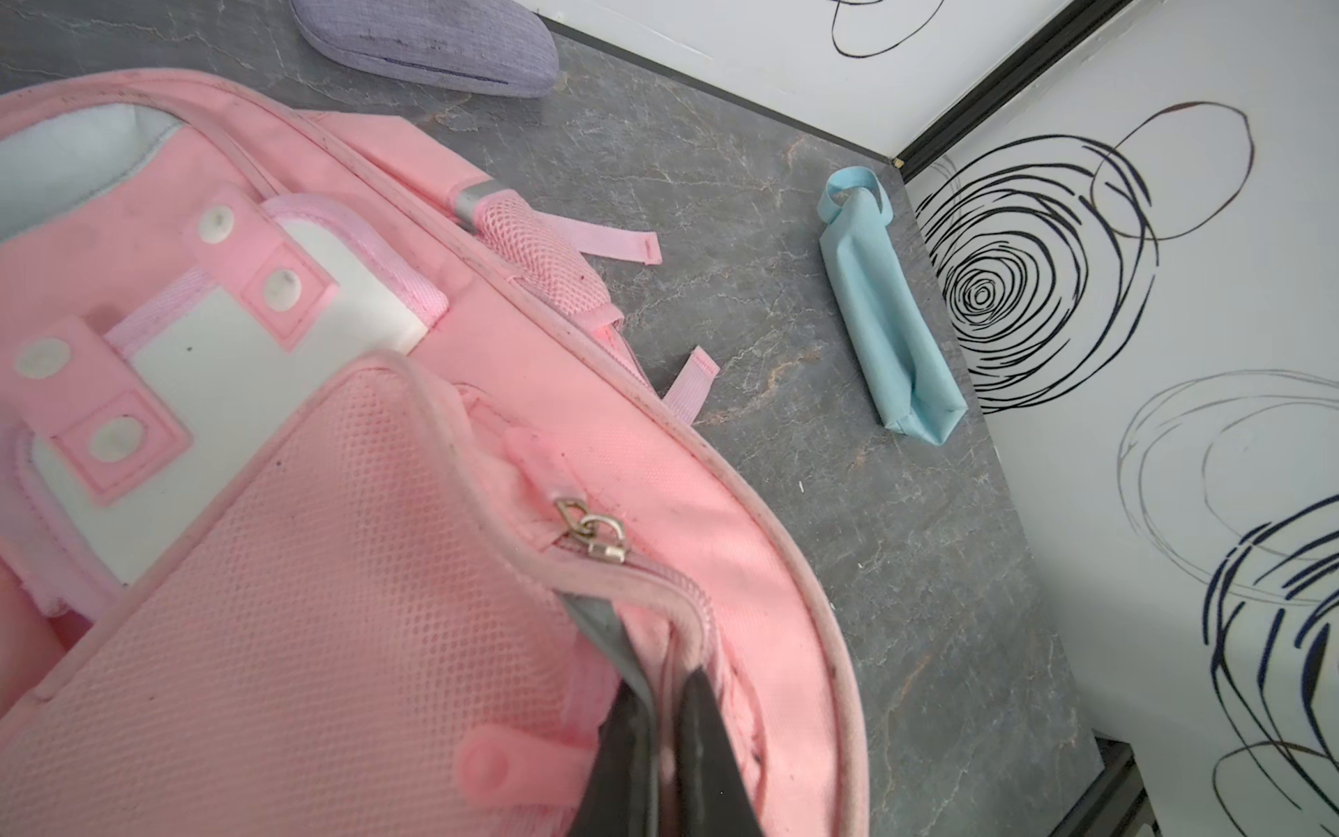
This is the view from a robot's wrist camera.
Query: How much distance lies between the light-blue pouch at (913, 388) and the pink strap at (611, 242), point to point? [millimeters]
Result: 311
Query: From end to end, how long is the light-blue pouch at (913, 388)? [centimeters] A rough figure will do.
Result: 27
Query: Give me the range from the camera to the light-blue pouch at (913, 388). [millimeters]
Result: 451
